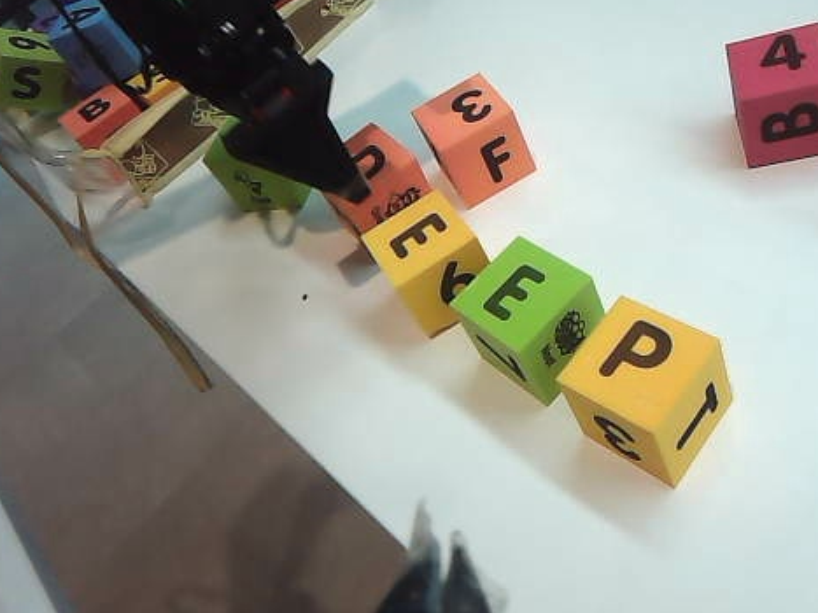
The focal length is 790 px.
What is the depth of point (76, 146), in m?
0.65
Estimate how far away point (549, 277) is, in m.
0.38
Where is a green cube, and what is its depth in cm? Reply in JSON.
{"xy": [528, 312], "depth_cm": 36.6}
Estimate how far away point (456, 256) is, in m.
0.41
